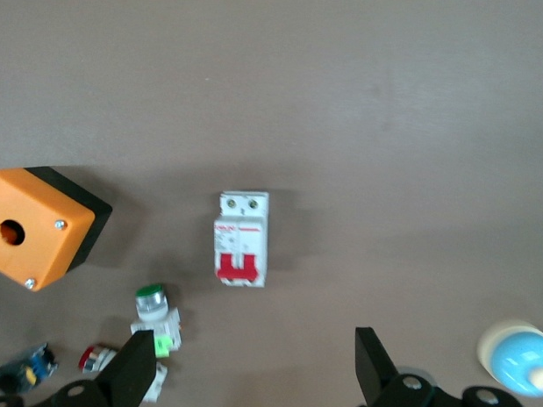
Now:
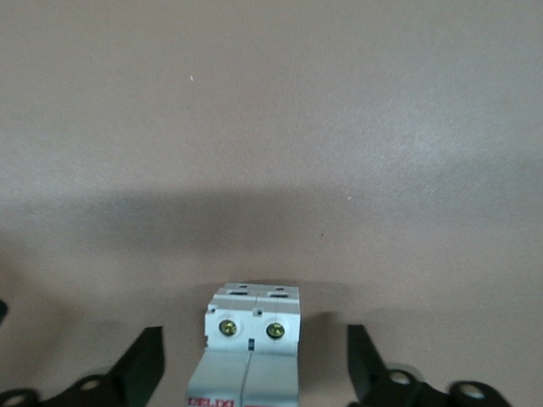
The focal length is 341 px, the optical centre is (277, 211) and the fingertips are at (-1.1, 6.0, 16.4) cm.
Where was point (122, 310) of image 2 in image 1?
[172, 205]
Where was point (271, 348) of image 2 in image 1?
[251, 212]
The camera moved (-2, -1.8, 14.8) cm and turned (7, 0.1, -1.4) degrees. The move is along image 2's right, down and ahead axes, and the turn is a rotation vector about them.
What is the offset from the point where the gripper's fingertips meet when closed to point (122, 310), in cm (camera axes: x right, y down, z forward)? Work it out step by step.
Match in image 1: (172, 205)
Lens distortion: small
Corrected for the turn = (172, 205) rotated by (-7, -0.1, 1.4) degrees = (171, 244)
Disparity in y = 244 − 310 = -66 px
Pixels from centre = 244 − 211 = 33 px
Depth = (focal length × move down − pixels from centre × move ahead) / disparity = (341 × (-1.8) − 33 × 14.8) / (-66) = (-613.8 − 488.4) / (-66) = -1102.2 / (-66) = 16.7 cm
Right of the camera = (x − centre x) × depth / focal length = (122 − 277) × 16.7 / 341 = -7.6 cm
Down from the camera = (y − centre y) × depth / focal length = (310 − 211) × 16.7 / 341 = 4.8 cm
From the fingertips = (right, down, depth) − fingertips = (-7.6, 4.8, 16.7) − (-1.1, 6.0, 16.4) = (-6.5, -1.2, 0.3) cm
Between the fingers? no
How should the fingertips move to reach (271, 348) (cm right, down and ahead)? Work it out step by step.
Match in image 1: (251, 212)
Lens distortion: small
Corrected for the turn = (251, 212) rotated by (-7, -0.1, 1.4) degrees = (250, 253)
Disparity in y = 253 − 348 = -95 px
Pixels from centre = 253 − 211 = 42 px
Depth = (focal length × move down − pixels from centre × move ahead) / disparity = (341 × (-1.8) − 42 × 14.8) / (-95) = (-613.8 − 621.6) / (-95) = -1235.4 / (-95) = 13.0 cm
Right of the camera = (x − centre x) × depth / focal length = (271 − 277) × 13.0 / 341 = -0.2 cm
Down from the camera = (y − centre y) × depth / focal length = (348 − 211) × 13.0 / 341 = 5.2 cm
From the fingertips = (right, down, depth) − fingertips = (-0.2, 5.2, 13.0) − (-1.1, 6.0, 16.4) = (0.9, -0.8, -3.4) cm
Between the fingers? maybe
